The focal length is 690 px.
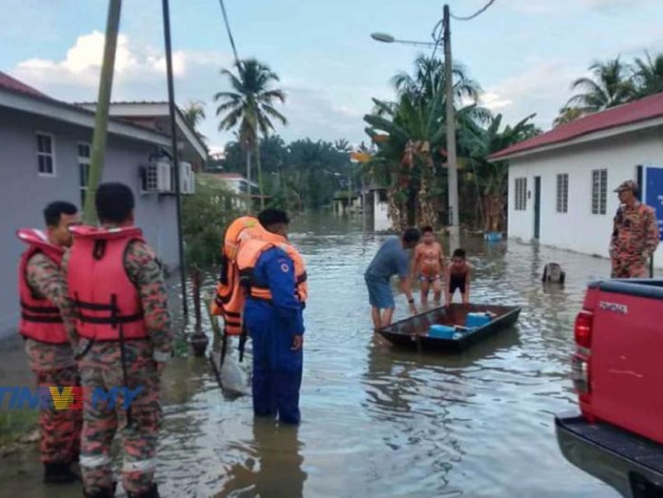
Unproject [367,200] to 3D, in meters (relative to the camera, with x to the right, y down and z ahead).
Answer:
(3.25, -4.35, 62.10)

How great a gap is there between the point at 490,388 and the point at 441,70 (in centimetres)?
2778

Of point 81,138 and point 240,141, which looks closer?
point 81,138

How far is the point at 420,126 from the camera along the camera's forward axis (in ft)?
94.8

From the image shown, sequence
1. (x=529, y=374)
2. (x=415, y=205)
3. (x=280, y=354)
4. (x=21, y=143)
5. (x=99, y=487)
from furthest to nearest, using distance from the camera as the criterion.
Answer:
(x=415, y=205) > (x=21, y=143) > (x=529, y=374) > (x=280, y=354) > (x=99, y=487)

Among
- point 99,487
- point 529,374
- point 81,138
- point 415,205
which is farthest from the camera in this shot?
point 415,205

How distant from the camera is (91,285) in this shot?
3.77 meters

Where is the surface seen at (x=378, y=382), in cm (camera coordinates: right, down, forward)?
(50, 140, 726)

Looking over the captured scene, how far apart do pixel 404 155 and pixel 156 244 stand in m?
15.5

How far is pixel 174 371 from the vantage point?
773 cm

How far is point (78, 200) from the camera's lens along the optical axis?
11.4 meters

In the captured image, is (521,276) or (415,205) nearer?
(521,276)

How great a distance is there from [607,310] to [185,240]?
1555cm

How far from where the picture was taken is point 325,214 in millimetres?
70844

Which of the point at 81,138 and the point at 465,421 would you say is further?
the point at 81,138

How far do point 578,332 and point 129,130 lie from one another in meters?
10.3

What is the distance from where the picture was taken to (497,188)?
3038cm

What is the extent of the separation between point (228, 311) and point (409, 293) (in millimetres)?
4474

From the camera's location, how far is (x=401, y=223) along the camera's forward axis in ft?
111

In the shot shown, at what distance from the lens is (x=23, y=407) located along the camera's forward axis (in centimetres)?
620

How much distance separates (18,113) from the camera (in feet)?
30.7

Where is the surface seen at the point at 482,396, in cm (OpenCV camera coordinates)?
(146, 143, 667)

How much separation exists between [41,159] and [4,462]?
6.32 meters
